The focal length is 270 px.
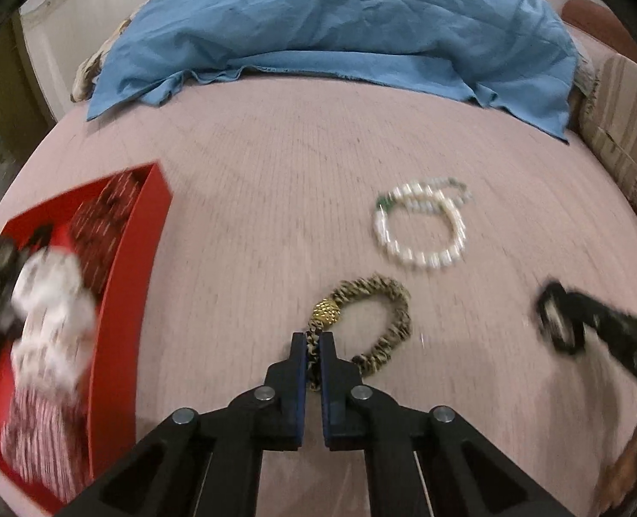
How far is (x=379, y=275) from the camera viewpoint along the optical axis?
0.148 m

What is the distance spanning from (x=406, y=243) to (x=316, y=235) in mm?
58

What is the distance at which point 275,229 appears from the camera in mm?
164

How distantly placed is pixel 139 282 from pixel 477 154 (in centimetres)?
32.0

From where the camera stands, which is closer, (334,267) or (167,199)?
(334,267)

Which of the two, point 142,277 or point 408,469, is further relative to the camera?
point 142,277

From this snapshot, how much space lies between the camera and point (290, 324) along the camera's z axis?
13.1 cm

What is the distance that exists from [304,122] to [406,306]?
20.7 centimetres

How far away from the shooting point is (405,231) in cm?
16.8

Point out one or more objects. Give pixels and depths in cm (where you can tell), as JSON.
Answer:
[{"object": "brown-and-tan braided bracelet", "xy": [376, 324]}, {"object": "red box", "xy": [135, 277], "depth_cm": 12.4}, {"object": "pink quilted bedspread", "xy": [273, 178], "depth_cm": 19.2}]

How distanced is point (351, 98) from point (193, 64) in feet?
0.944

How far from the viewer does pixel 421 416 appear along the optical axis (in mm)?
67

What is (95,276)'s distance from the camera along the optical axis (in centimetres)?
10.6

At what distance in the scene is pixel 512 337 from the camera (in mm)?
126

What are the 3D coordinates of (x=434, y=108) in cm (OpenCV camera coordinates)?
(15.4, -20.1, 28.6)

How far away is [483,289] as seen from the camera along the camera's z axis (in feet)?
0.475

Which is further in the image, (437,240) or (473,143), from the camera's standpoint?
(473,143)

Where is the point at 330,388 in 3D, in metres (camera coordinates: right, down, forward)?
(0.004, 0.043, 0.079)
